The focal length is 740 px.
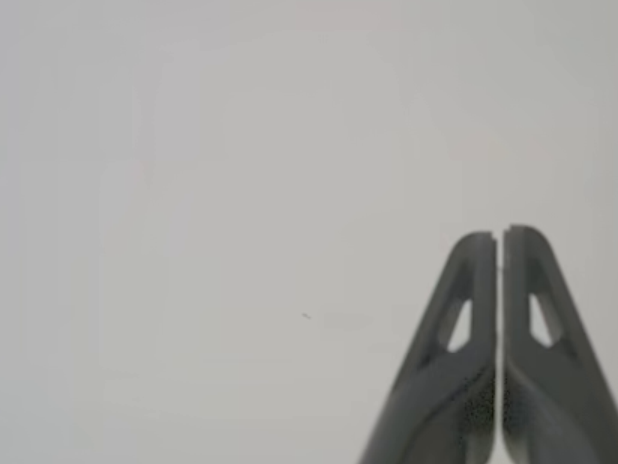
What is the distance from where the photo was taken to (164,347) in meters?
0.697

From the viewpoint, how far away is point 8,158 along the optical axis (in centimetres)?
61.0

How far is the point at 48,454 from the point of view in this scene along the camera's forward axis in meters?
0.770

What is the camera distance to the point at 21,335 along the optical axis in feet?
2.298

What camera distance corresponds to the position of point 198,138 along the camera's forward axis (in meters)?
0.584

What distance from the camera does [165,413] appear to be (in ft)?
2.416

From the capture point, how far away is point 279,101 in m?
0.561

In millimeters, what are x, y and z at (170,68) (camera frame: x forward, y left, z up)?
(555, 97, 118)

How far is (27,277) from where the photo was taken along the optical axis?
0.667 m

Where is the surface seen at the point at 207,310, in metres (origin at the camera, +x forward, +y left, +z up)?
(0.672, 0.080, -0.063)

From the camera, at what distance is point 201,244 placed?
63.6 cm

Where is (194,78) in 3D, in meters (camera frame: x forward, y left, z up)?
(0.558, 0.081, 0.111)
